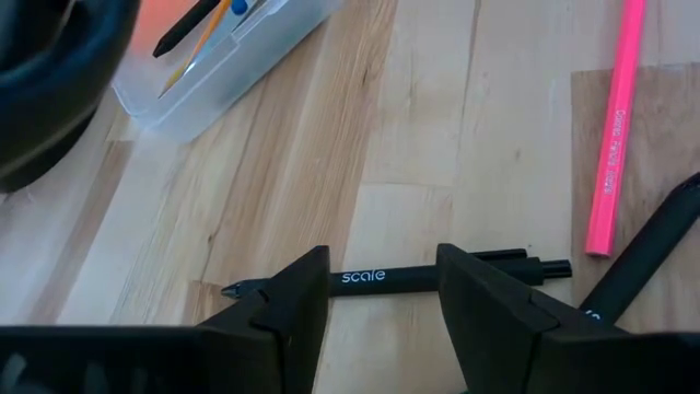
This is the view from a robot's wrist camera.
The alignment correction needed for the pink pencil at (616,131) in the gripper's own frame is 90 millimeters right and 35 millimeters up.
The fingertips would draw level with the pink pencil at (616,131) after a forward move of 38 millimeters.
